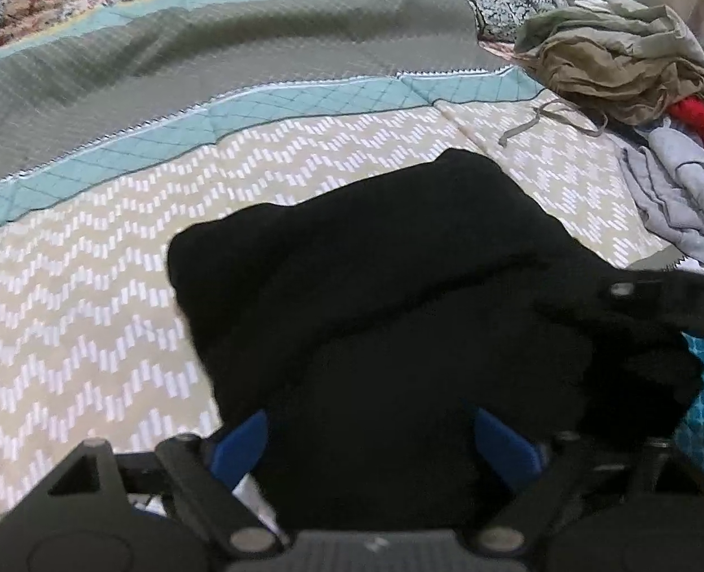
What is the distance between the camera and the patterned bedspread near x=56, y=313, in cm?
Approximately 23.7 centimeters.
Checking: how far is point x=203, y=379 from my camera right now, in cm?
It's 21.4 centimeters away.
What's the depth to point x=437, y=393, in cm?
Around 14.5 centimeters.
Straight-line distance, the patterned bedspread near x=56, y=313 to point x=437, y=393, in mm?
My estimate is 253 millimeters.
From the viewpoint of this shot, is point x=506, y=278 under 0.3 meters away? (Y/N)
Y
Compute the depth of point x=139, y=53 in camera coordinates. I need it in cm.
Its depth is about 44.2 centimeters.
